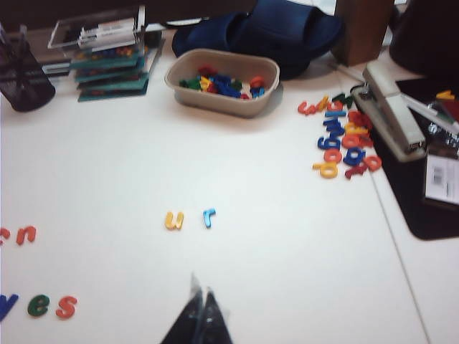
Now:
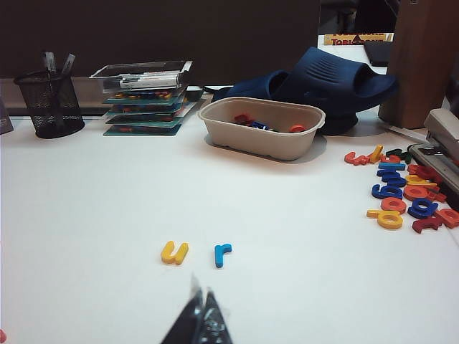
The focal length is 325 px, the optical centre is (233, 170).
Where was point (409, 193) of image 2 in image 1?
[346, 142]
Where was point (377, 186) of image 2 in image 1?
[321, 139]
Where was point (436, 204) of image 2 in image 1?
[364, 152]
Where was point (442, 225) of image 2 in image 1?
[367, 170]
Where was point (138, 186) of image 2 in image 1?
[128, 160]
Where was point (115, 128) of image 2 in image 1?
[87, 92]
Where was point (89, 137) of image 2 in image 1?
[64, 106]
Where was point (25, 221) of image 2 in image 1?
[46, 208]
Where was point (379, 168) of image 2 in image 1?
[325, 117]
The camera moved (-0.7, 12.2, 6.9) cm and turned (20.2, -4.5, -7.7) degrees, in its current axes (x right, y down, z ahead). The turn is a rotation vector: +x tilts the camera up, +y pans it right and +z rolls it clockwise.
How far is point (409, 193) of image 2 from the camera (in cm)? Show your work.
In image 1: (346, 142)
Lens distortion: small
Without the rotation = (346, 142) rotated by (-20.2, 4.5, 7.7) degrees = (376, 278)
Disparity in y = 278 − 193 = 85 px
Pixels from centre = 278 − 170 = 108 px
Depth = (focal length × move down − pixels from centre × move ahead) ÷ disparity = (325 × 12.2 − 108 × 6.9) ÷ 85 = (3965 − 745.2) ÷ 85 = 3219.8 ÷ 85 = 37.9 cm
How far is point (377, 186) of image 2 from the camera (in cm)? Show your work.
In image 1: (321, 139)
Lens distortion: small
Without the rotation = (321, 139) rotated by (-20.2, 4.5, 7.7) degrees = (349, 271)
Disparity in y = 271 − 186 = 85 px
Pixels from centre = 271 − 170 = 101 px
Depth = (focal length × move down − pixels from centre × move ahead) ÷ disparity = (325 × 12.2 − 101 × 6.9) ÷ 85 = (3965 − 696.9) ÷ 85 = 3268.1 ÷ 85 = 38.4 cm
